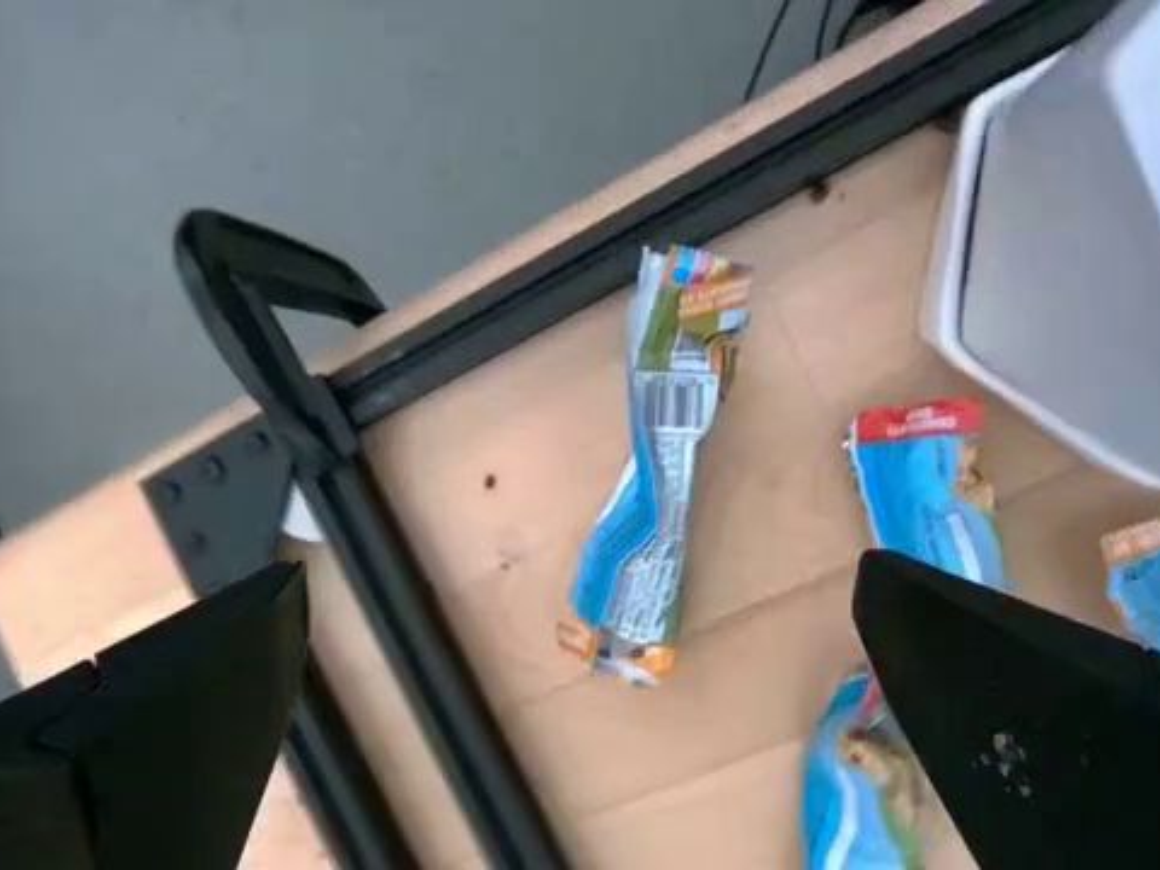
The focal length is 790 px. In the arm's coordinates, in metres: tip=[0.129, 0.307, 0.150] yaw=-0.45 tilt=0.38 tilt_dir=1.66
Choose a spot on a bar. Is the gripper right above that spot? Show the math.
Bar: pixel (658, 460)
Where the gripper would land: (632, 493)
Gap right in the picture ~ 0.009 m
Gap up in the picture ~ 0.011 m
Picture right, in the arm's axes = (cos(yaw), sin(yaw)) = (cos(-0.45), sin(-0.45)) = (0.900, -0.435)
Picture up, in the arm's axes = (-sin(yaw), cos(yaw)) = (0.435, 0.900)
Move = gap right * picture right + gap up * picture up = 0.009 * (0.900, -0.435) + 0.011 * (0.435, 0.900) = (0.013, 0.006) m
Goal = tip + move = (0.129, 0.307) + (0.013, 0.006) = (0.142, 0.313) m
Distance to move = sqrt(0.013**2 + 0.006**2) = 0.014 m
Lined up (within 0.02 m)? 0.014 < 0.02, so yes
